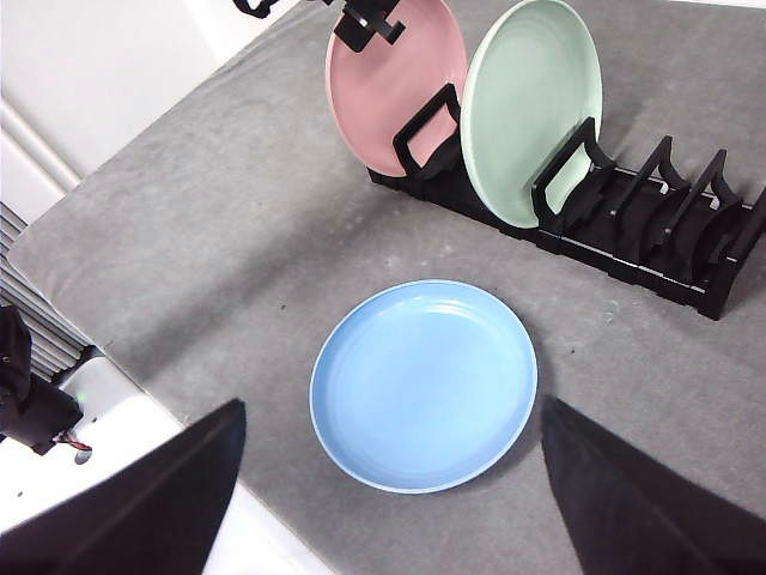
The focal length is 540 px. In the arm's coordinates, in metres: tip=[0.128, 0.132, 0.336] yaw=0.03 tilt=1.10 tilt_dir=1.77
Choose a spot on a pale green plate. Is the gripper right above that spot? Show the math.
Pale green plate: pixel (528, 102)
Where the gripper would land: below the image
Error right in the image ≈ 0.068 m
Error up in the image ≈ 0.393 m
Image right, in the arm's axes = (cos(yaw), sin(yaw)) = (cos(0.03), sin(0.03)) = (1.000, 0.030)
Image up, in the arm's axes = (-sin(yaw), cos(yaw)) = (-0.030, 1.000)
Move = error right · image right + error up · image up = 0.068 · (1.000, 0.030) + 0.393 · (-0.030, 1.000) = (0.056, 0.395) m
New position = tip + move = (0.128, 0.132) + (0.056, 0.395) = (0.184, 0.527) m
Length of the move = √(0.056² + 0.395²) = 0.399 m
Lined up (within 0.02 m)? 0.399 ≥ 0.02, so no
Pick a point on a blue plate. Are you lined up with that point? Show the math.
Blue plate: pixel (423, 386)
Where the gripper would land: below the image
Error right in the image ≈ -0.069 m
Error up in the image ≈ 0.182 m
Image right, in the arm's axes = (cos(yaw), sin(yaw)) = (cos(0.03), sin(0.03)) = (1.000, 0.030)
Image up, in the arm's axes = (-sin(yaw), cos(yaw)) = (-0.030, 1.000)
Move = error right · image right + error up · image up = -0.069 · (1.000, 0.030) + 0.182 · (-0.030, 1.000) = (-0.074, 0.180) m
New position = tip + move = (0.128, 0.132) + (-0.074, 0.180) = (0.054, 0.312) m
Length of the move = √((-0.074)² + 0.180²) = 0.195 m
Lined up (within 0.02 m)? 0.195 ≥ 0.02, so no
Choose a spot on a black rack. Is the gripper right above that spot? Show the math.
Black rack: pixel (670, 258)
Where the gripper would land: below the image
Error right in the image ≈ 0.155 m
Error up in the image ≈ 0.257 m
Image right, in the arm's axes = (cos(yaw), sin(yaw)) = (cos(0.03), sin(0.03)) = (1.000, 0.030)
Image up, in the arm's axes = (-sin(yaw), cos(yaw)) = (-0.030, 1.000)
Move = error right · image right + error up · image up = 0.155 · (1.000, 0.030) + 0.257 · (-0.030, 1.000) = (0.147, 0.262) m
New position = tip + move = (0.128, 0.132) + (0.147, 0.262) = (0.275, 0.394) m
Length of the move = √(0.147² + 0.262²) = 0.300 m
Lined up (within 0.02 m)? 0.300 ≥ 0.02, so no
